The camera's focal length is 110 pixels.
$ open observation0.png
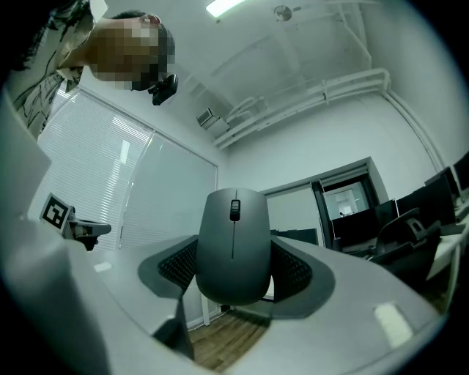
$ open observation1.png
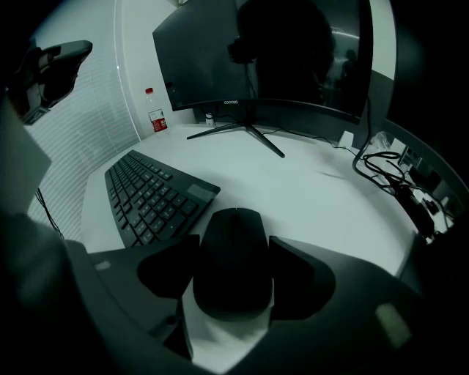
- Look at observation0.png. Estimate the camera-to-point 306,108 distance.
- Around 51.0 in.
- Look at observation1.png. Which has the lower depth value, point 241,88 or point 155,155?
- Point 241,88.
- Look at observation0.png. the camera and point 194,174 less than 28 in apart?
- No.
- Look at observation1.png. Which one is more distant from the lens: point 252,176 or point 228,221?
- Point 252,176.
